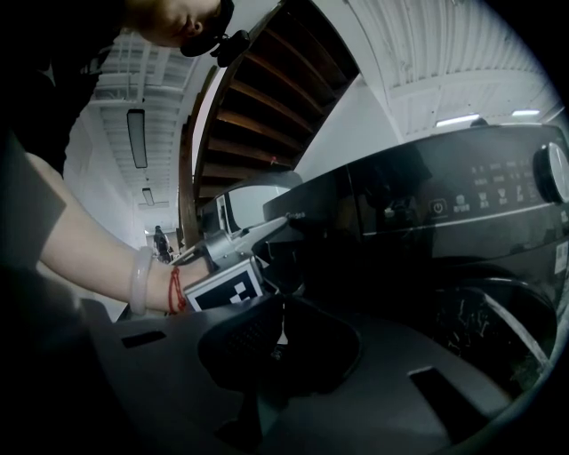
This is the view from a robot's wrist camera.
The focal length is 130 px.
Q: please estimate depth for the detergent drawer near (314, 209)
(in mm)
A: 196 mm
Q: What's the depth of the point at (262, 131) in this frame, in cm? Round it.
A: 121 cm
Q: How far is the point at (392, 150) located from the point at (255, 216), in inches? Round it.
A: 20 in
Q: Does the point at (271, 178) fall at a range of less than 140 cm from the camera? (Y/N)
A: Y
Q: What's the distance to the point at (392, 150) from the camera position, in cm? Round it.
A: 11 cm
